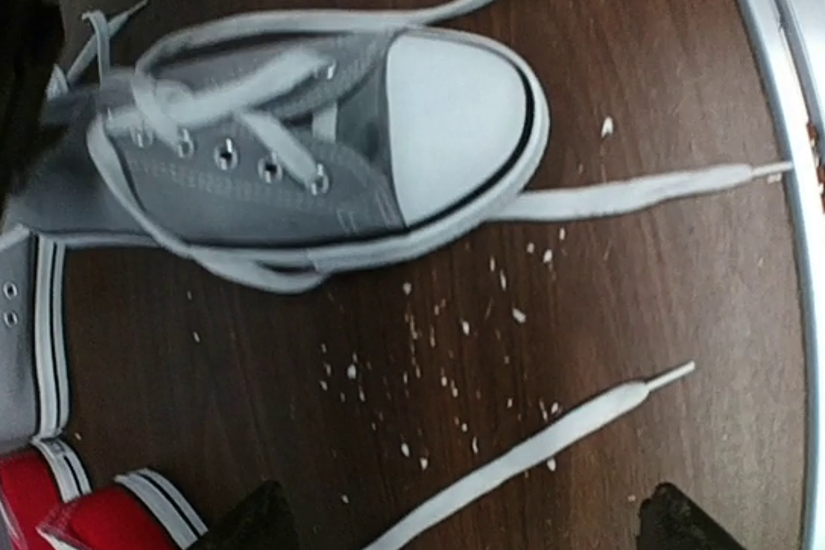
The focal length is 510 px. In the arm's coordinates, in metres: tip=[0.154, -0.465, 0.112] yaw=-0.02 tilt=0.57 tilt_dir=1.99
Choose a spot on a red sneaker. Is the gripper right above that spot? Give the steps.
Red sneaker: at (122, 532)
Going straight down, the gripper lands at: (535, 408)
Offset right in the picture: about -0.198 m
Offset up in the picture: about -0.084 m
Picture right, in the arm's axes = (cos(yaw), sin(yaw)) = (cos(-0.02), sin(-0.02)) = (1.000, -0.020)
Picture up, in the arm's axes = (-sin(yaw), cos(yaw)) = (0.020, 1.000)
Move = offset right * picture right + offset up * picture up = -0.198 * (1.000, -0.020) + (-0.084) * (0.020, 1.000) = (-0.200, -0.080) m
New position = tip + move = (0.154, -0.465) + (-0.200, -0.080) = (-0.046, -0.545) m
Length of the move = sqrt((-0.200)^2 + (-0.080)^2) = 0.215 m
Lined up (within 0.02 m)? 0.215 >= 0.02, so no
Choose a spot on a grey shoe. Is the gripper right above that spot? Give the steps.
Grey shoe: at (14, 274)
Going straight down, the gripper lands at: (535, 408)
Offset right in the picture: about -0.296 m
Offset up in the picture: about 0.049 m
Picture right, in the arm's axes = (cos(yaw), sin(yaw)) = (cos(-0.02), sin(-0.02)) = (1.000, -0.020)
Picture up, in the arm's axes = (-sin(yaw), cos(yaw)) = (0.020, 1.000)
Move = offset right * picture right + offset up * picture up = -0.296 * (1.000, -0.020) + 0.049 * (0.020, 1.000) = (-0.295, 0.055) m
New position = tip + move = (0.154, -0.465) + (-0.295, 0.055) = (-0.141, -0.410) m
Length of the move = sqrt((-0.295)^2 + 0.055^2) = 0.300 m
Lined up (within 0.02 m)? 0.300 >= 0.02, so no
